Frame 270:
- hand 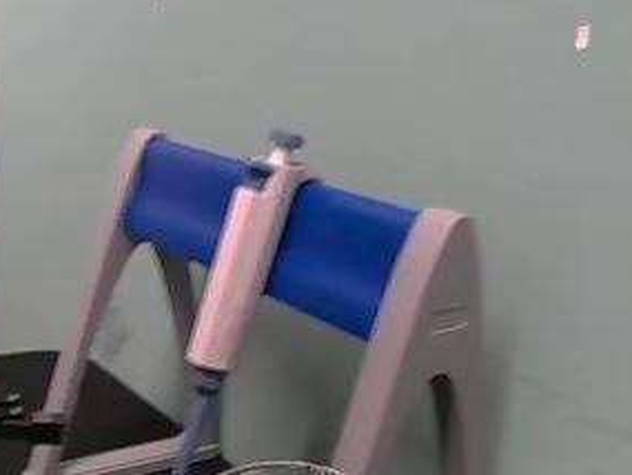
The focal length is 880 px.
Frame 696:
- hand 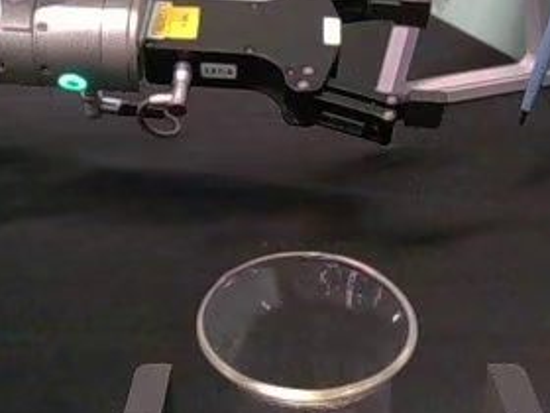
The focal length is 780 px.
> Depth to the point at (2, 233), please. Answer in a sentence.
It's about 472 millimeters away.
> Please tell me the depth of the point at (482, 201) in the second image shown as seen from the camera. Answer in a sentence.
Its depth is about 481 millimeters.
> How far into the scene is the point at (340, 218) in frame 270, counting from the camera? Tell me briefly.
Around 462 millimeters.
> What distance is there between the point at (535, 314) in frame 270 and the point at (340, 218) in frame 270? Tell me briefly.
121 millimeters
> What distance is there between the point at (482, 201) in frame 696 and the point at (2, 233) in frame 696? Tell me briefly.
Around 294 millimeters, point to point.
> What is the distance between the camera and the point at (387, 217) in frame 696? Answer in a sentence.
It's about 471 millimeters away.
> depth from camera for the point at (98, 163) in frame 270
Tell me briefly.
876 millimeters from the camera.
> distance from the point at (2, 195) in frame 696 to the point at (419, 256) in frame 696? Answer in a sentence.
My estimate is 272 millimeters.
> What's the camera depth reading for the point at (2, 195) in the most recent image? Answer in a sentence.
That's 511 millimeters.
